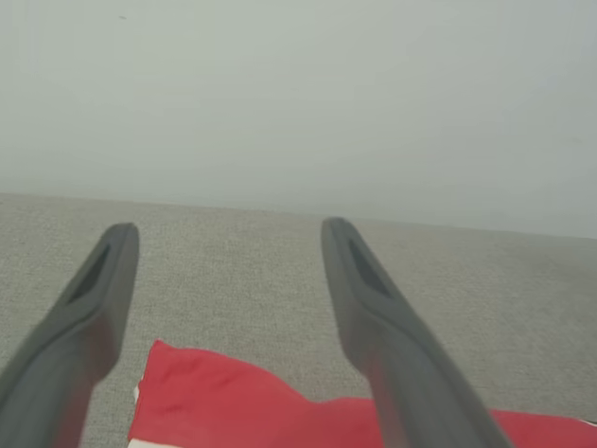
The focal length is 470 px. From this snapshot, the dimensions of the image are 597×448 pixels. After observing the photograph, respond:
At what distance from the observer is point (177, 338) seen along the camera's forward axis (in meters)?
0.309

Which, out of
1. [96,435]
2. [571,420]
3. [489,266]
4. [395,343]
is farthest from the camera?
[489,266]

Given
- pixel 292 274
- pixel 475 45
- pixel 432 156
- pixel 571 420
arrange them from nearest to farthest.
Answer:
pixel 571 420
pixel 292 274
pixel 475 45
pixel 432 156

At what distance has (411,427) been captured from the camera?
2.62 inches

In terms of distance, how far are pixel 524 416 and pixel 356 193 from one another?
44.5 cm

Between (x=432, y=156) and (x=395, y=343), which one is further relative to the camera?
(x=432, y=156)

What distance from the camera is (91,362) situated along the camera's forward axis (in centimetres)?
7.5

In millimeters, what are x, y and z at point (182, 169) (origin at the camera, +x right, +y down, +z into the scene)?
(-167, -80, 649)

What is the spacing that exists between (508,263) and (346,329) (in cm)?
43.5

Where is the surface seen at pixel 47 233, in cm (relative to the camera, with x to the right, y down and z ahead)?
(-22.6, 0.9, 39.7)

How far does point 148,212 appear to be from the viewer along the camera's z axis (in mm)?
462

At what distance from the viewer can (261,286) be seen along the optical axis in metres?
0.372

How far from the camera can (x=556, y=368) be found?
0.347 meters

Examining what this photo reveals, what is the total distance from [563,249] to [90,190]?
1.985 feet

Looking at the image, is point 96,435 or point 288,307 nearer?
point 96,435

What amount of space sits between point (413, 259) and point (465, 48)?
0.333 meters

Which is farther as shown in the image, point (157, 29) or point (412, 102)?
point (412, 102)

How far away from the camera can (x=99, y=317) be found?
7.5 centimetres

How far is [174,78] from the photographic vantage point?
0.583 meters

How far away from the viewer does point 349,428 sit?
249mm

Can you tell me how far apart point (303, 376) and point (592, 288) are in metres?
0.317

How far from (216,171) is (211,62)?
156 mm

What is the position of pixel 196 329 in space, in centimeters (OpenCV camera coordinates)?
(-7.1, 7.2, 31.9)
